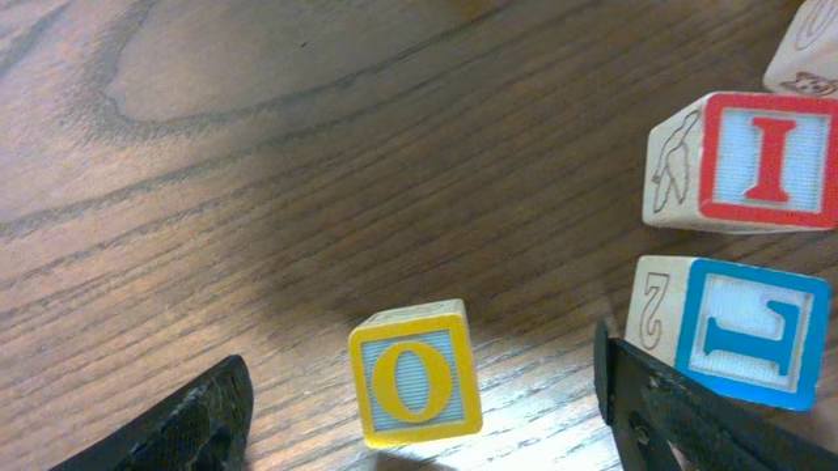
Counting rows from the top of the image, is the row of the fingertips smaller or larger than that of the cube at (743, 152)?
larger

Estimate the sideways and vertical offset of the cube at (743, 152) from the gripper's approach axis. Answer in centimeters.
7.6 centimeters right, 4.8 centimeters up

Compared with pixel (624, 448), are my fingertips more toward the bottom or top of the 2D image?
top

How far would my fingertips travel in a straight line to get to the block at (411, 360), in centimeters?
roughly 0.9 centimeters

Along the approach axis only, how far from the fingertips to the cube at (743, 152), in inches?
roughly 1.0 inches

